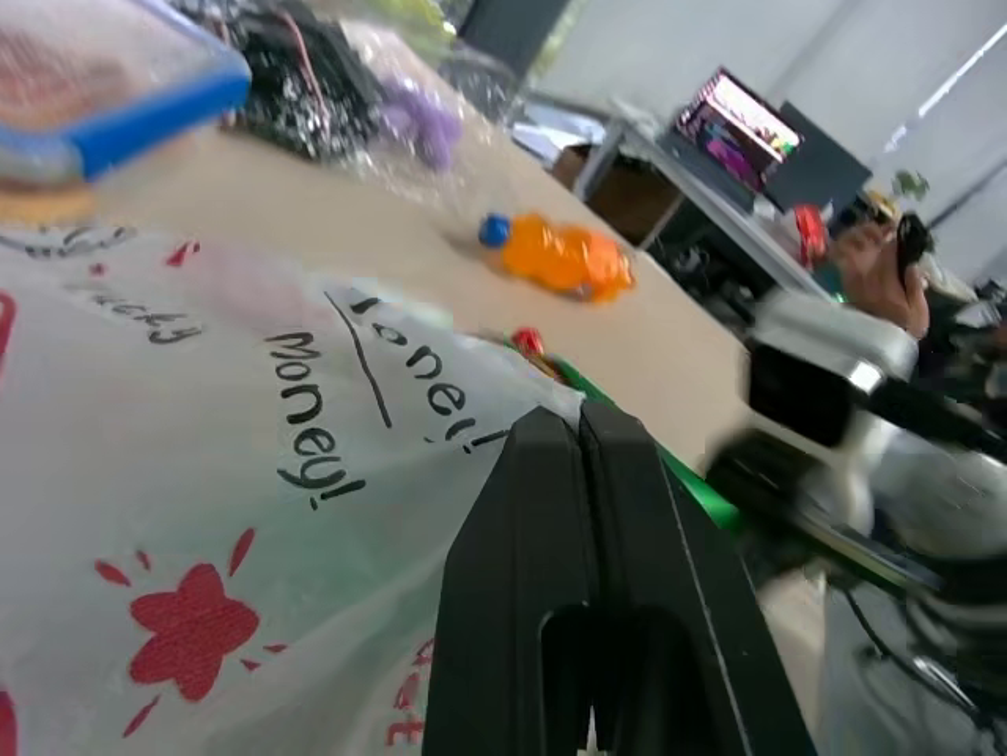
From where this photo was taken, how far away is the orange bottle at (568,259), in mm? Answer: 496 millimetres.
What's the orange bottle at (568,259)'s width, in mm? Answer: 49 millimetres.
